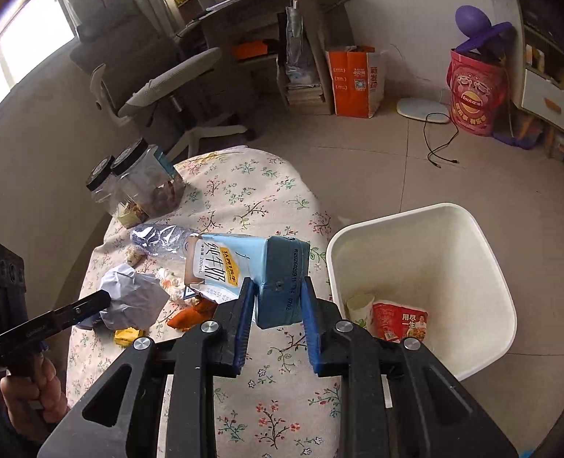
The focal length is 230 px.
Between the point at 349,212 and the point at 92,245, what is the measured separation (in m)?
1.34

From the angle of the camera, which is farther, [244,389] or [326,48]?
[326,48]

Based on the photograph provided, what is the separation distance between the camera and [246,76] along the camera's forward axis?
1.23 m

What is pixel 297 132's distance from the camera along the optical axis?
3.232 feet

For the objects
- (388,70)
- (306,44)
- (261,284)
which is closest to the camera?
(261,284)

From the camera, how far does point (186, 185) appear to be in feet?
1.59

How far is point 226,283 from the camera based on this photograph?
0.498 feet

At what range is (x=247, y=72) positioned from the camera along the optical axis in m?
1.21

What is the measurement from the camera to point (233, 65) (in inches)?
43.17

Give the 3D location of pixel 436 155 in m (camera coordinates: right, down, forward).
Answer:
(0.569, -0.270, 0.656)

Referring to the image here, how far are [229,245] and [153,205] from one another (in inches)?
15.33

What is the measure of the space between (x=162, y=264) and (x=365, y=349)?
38.5 centimetres

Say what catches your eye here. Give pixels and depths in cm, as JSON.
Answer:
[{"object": "desk chair", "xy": [162, 86], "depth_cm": 60.8}]

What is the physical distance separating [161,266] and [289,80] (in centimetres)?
106.0

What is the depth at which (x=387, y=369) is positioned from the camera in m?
0.06

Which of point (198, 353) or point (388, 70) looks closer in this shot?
point (198, 353)

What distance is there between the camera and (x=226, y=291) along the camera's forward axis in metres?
0.15

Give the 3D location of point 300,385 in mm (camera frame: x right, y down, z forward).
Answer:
(20, 165, 195)
